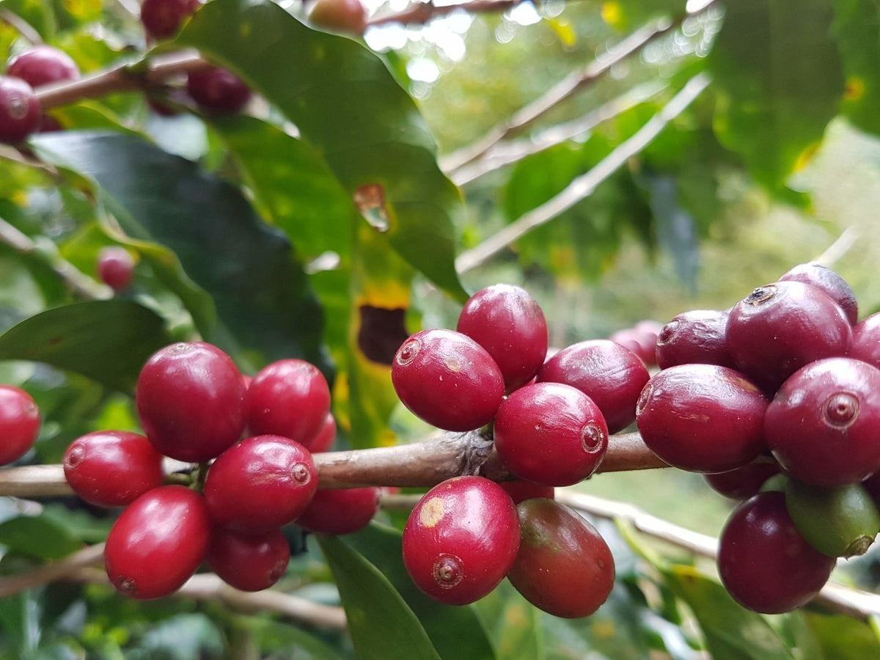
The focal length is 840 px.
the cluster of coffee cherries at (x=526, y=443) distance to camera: 97 mm
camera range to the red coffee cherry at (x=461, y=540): 93 mm
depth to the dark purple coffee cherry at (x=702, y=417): 90 mm
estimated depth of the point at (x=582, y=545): 103 mm
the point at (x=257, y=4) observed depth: 144 mm
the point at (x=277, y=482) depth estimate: 106 mm
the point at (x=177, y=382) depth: 110 mm
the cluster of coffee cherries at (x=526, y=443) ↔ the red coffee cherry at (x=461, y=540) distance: 14 mm
